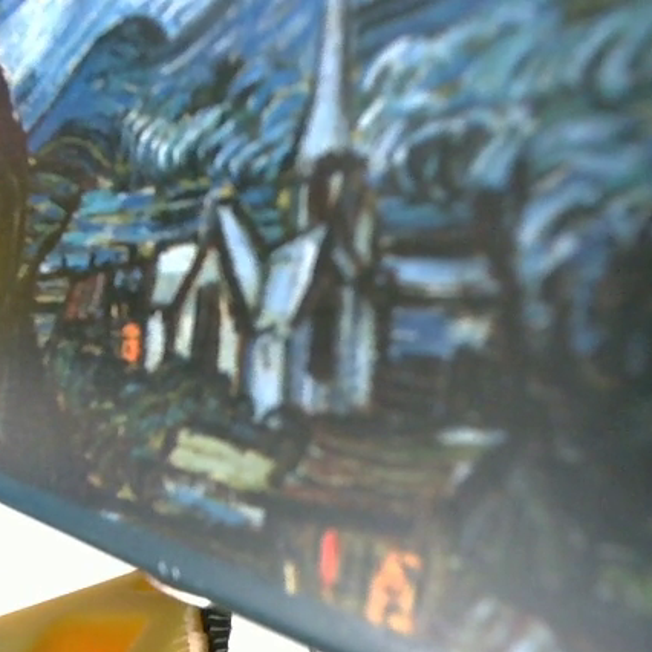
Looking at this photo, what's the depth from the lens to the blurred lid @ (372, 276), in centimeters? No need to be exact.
3 centimetres.

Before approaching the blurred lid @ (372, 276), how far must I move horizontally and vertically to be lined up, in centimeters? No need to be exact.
0 centimetres to the right and 6 centimetres up.

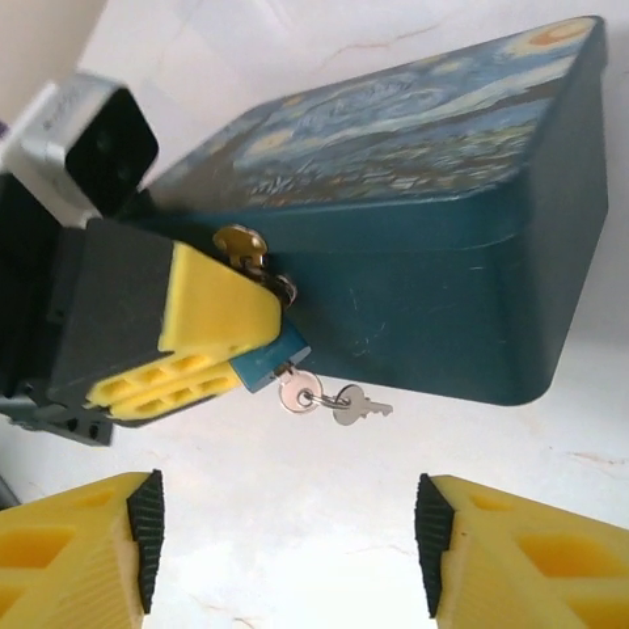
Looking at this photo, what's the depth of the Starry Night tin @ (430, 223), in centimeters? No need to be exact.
12 centimetres.

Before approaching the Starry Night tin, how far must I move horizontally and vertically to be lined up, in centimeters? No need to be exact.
3 centimetres to the right and 4 centimetres up.

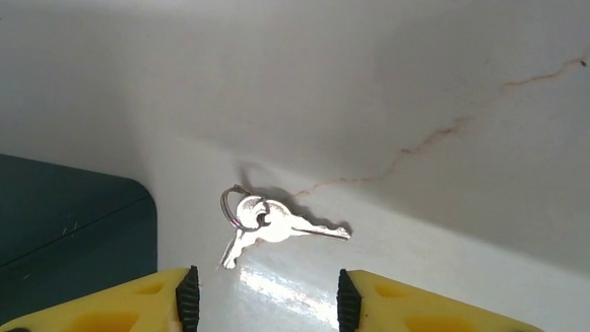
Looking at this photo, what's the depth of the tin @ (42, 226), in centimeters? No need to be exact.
10 centimetres.

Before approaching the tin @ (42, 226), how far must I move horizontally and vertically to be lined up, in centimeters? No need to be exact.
6 centimetres to the left and 1 centimetre up.

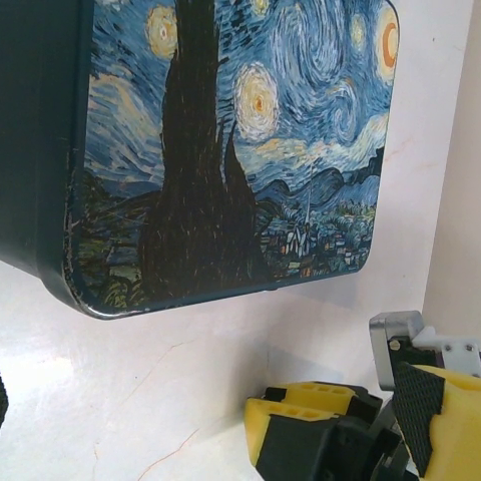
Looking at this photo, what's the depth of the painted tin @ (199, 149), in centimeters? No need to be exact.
11 centimetres.

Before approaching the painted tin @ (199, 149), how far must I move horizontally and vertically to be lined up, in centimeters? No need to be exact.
0 centimetres to the right and 5 centimetres up.

